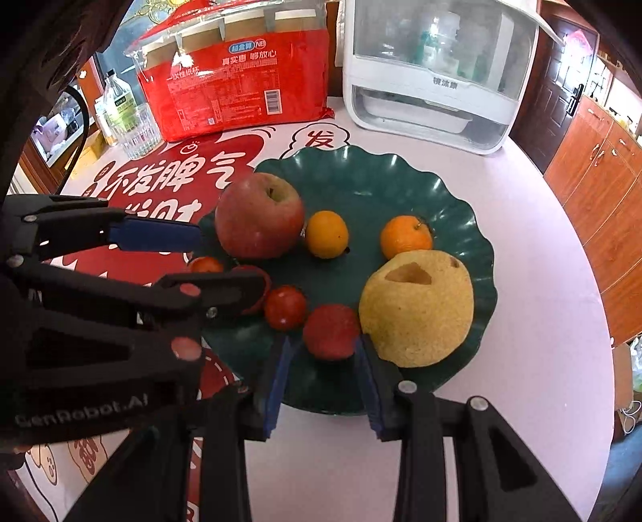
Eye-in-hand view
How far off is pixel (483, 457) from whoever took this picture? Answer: Looks like 43mm.
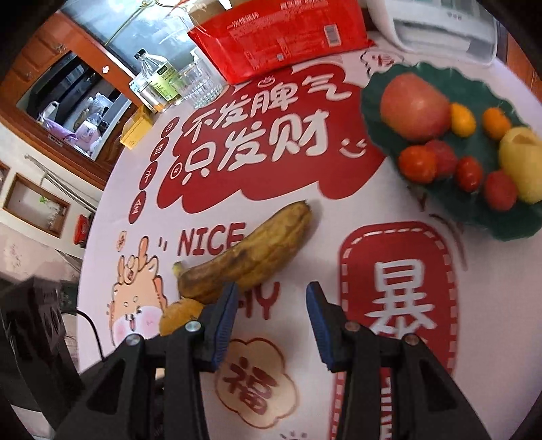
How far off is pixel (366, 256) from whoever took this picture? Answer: Looks like 143mm.
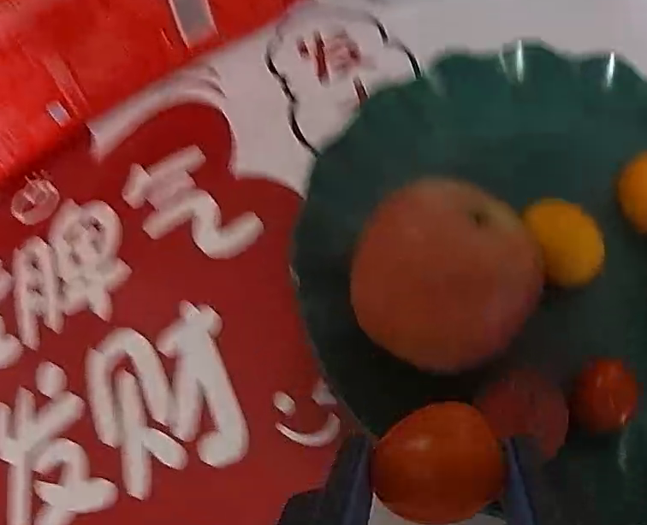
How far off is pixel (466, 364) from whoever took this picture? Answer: Looks like 170mm.
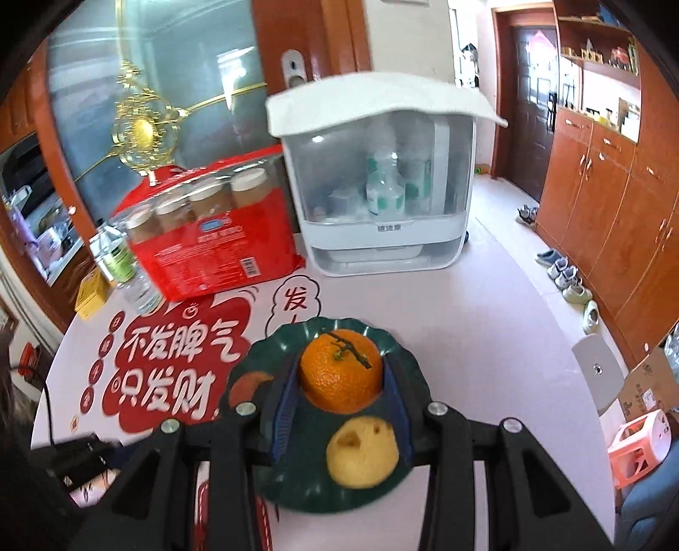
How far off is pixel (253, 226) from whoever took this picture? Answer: Looks like 364mm.
